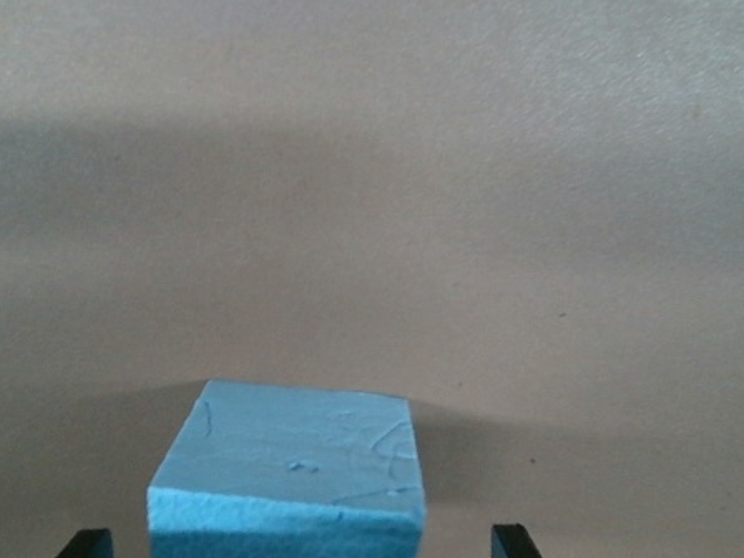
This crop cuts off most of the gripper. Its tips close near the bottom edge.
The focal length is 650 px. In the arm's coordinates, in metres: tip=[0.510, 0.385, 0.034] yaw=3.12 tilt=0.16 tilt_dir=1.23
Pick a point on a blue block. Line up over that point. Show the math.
Blue block: at (284, 495)
Going straight down, the gripper lands at: (304, 540)
Gap right in the picture ≈ -0.001 m
Gap up in the picture ≈ 0.028 m
Picture right, in the arm's axes = (cos(yaw), sin(yaw)) = (cos(3.12), sin(3.12)) = (-1.000, 0.022)
Picture up, in the arm's axes = (-sin(yaw), cos(yaw)) = (-0.022, -1.000)
Move = gap right × picture right + gap up × picture up = -0.001 × (-1.000, 0.022) + 0.028 × (-0.022, -1.000) = (0.000, -0.028) m
New position = tip + move = (0.510, 0.385) + (0.000, -0.028) = (0.510, 0.357) m
Distance to move = √(0.000² + (-0.028)²) = 0.028 m
Lined up to begin with (within 0.02 m)? 0.028 ≥ 0.02, so no
